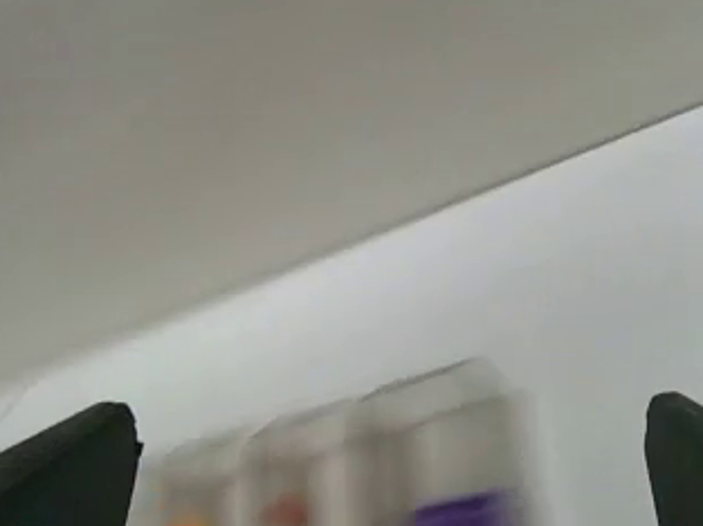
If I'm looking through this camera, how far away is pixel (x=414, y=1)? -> 457 mm
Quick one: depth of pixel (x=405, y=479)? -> 549 mm
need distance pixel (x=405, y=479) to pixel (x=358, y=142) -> 212 mm
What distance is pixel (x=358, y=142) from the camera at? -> 559 mm
